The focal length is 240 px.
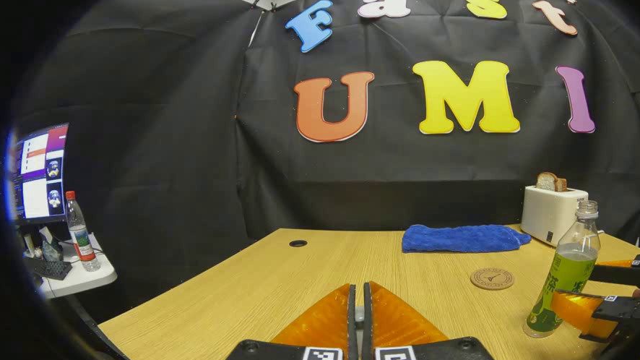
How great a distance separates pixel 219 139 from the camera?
34.85 inches

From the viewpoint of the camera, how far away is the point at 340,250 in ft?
1.911

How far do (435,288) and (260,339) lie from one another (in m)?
0.302

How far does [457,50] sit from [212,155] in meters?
1.026

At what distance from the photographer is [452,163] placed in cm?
62.0

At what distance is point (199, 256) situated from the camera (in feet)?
2.579

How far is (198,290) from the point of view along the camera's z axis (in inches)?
14.04

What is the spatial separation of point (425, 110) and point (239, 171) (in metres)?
0.767

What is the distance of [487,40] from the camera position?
0.522 m

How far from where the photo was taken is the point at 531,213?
432 millimetres

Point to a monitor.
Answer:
(39, 173)

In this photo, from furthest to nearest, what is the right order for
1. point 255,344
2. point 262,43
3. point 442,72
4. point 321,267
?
point 262,43
point 442,72
point 321,267
point 255,344

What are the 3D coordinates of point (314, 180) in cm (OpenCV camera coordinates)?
(-2.0, 0.1, 81.7)

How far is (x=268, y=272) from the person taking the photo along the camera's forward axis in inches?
18.22

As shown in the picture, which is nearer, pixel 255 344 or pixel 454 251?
pixel 255 344

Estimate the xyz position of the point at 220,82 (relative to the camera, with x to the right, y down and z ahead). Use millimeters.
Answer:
(-453, -483, 869)

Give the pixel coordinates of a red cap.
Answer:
(71, 196)

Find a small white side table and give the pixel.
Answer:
(76, 280)

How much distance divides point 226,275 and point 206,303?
122 millimetres

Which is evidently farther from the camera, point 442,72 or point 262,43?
point 262,43
